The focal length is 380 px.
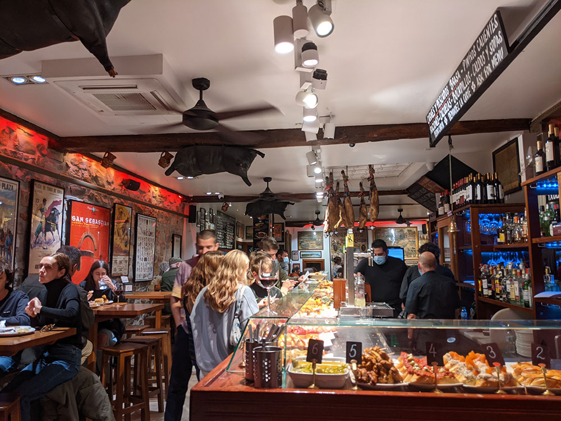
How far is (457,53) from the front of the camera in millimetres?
3393

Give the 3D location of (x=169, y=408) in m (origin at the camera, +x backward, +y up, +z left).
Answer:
(-3.25, -1.68, 0.94)

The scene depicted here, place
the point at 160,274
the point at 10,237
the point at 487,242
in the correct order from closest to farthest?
the point at 10,237 → the point at 487,242 → the point at 160,274

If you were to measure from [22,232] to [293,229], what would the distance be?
11673mm

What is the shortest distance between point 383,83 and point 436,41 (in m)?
0.78

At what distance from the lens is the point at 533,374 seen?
69.4 inches

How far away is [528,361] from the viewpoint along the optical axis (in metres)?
1.85

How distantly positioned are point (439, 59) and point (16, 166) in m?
5.08

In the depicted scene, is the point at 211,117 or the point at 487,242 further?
the point at 487,242

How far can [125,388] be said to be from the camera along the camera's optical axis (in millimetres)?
4188

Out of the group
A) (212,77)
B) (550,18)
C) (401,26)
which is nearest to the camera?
(550,18)

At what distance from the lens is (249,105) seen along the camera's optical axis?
14.8 ft

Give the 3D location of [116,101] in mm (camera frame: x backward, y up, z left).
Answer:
(-3869, 1092, 1651)

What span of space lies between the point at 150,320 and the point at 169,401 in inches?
173

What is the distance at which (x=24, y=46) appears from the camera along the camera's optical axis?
169 cm

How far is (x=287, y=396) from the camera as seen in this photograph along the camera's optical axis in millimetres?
1744

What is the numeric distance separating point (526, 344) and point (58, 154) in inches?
242

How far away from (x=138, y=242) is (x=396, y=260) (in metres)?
5.30

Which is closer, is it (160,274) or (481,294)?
(481,294)

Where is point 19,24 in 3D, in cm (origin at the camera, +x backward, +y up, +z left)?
(-159, 77, 108)

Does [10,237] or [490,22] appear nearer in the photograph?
[490,22]

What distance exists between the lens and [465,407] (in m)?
1.66

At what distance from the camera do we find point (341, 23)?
9.66 feet
